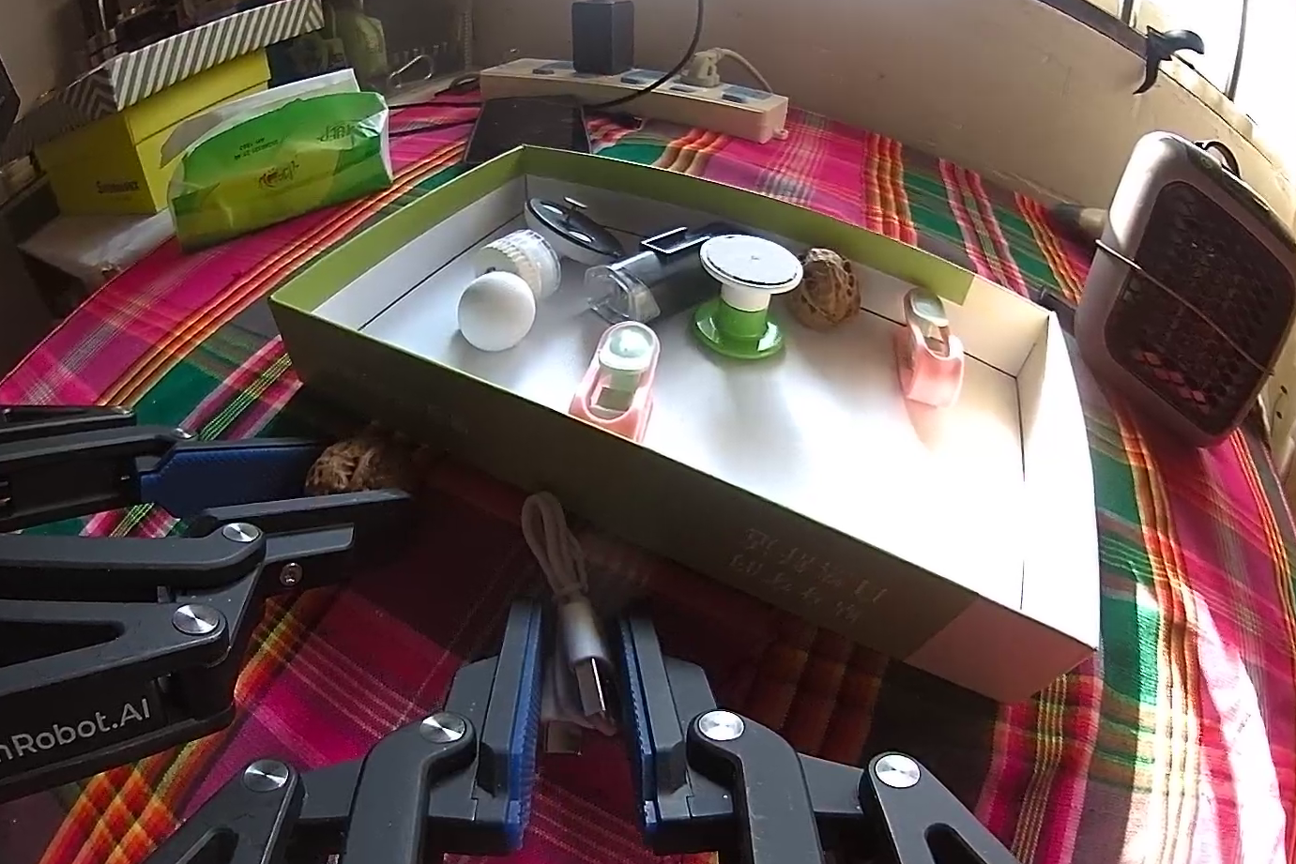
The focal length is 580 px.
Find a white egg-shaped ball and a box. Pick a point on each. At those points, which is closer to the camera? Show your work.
White egg-shaped ball: at (495, 313), depth: about 17.7 cm
Box: at (938, 538), depth: about 14.1 cm
Depths: 14.1 < 17.7
Answer: box
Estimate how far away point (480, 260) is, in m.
0.19
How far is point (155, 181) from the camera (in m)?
0.31
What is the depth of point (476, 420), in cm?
13.9
